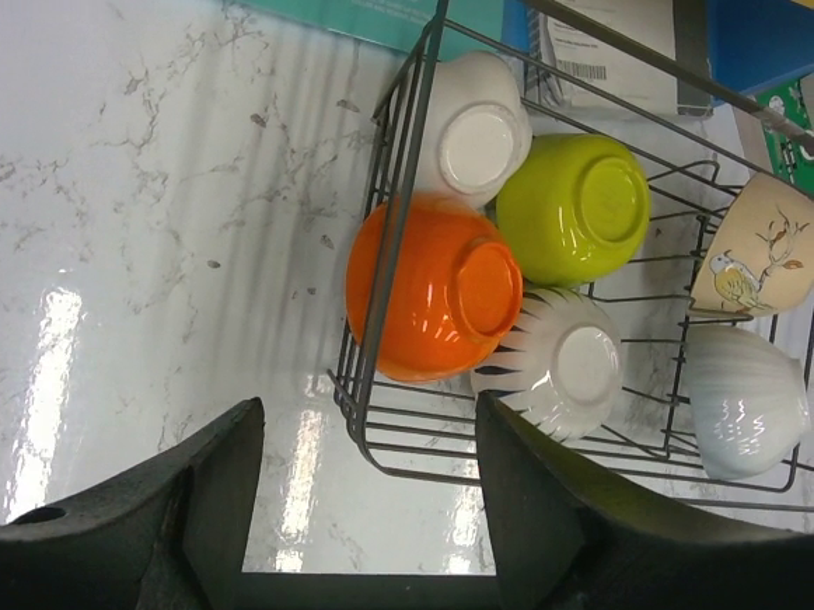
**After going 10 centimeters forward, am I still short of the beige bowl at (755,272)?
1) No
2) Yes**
2)

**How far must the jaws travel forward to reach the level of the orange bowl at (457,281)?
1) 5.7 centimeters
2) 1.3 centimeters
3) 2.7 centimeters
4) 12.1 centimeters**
4)

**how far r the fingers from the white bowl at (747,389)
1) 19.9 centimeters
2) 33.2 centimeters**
2)

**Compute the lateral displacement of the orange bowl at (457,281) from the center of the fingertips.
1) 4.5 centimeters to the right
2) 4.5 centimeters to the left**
1)

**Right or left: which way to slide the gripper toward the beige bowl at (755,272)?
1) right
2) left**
1)

